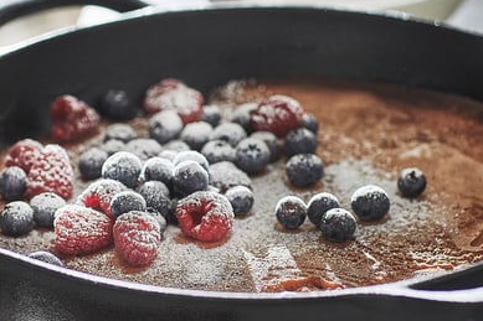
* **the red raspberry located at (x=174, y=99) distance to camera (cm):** 82
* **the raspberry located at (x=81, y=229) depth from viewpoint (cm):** 71
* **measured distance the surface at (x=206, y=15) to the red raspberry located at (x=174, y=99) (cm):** 5
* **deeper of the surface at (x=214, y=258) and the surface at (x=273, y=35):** surface at (x=273, y=35)
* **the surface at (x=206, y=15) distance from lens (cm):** 83
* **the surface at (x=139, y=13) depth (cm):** 82
